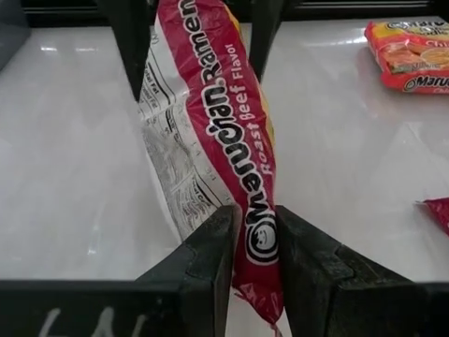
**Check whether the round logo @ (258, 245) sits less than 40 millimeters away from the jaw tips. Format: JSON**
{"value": true}

